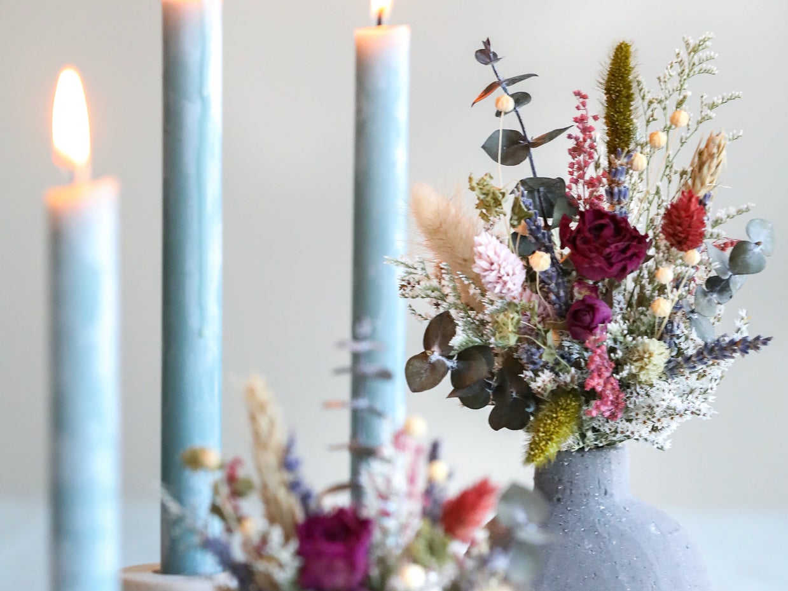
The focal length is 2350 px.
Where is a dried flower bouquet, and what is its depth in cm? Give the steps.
Position in the image: (590, 266)
Opposite edges: (511, 427), (706, 35)
Apparent size = √((706 - 511)² + (427 - 35)²) = 438 px
Physical size ≈ 17.5 cm
Depth = focal length · physical size / apparent size = 2350 · 17.5 / 438 = 93.9 cm
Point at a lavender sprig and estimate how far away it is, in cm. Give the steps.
Position in the image: (717, 353)
Opposite edges: (664, 368), (771, 336)
Apparent size = √((771 - 664)² + (368 - 336)²) = 112 px
Physical size ≈ 4.4 cm
Depth = focal length · physical size / apparent size = 2350 · 4.4 / 112 = 92.3 cm
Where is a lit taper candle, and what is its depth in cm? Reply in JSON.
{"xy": [84, 497], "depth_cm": 70.3}
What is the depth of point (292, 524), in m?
0.773
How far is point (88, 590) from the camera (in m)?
0.704
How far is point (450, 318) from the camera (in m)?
0.946
